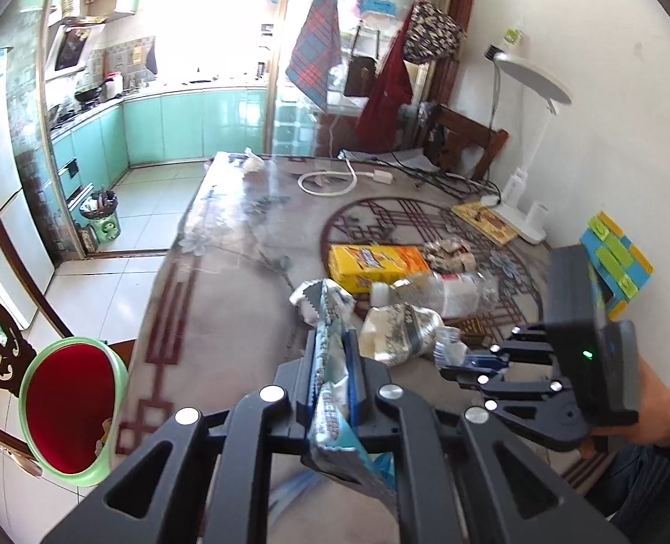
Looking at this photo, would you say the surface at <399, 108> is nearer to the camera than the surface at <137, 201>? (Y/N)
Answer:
Y
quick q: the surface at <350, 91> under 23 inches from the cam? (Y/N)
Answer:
N
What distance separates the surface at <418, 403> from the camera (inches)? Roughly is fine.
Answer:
3 inches
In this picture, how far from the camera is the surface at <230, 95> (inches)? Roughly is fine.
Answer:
78 inches
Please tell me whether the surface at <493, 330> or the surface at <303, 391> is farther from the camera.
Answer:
the surface at <493, 330>
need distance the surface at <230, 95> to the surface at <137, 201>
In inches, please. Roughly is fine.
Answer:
48 inches
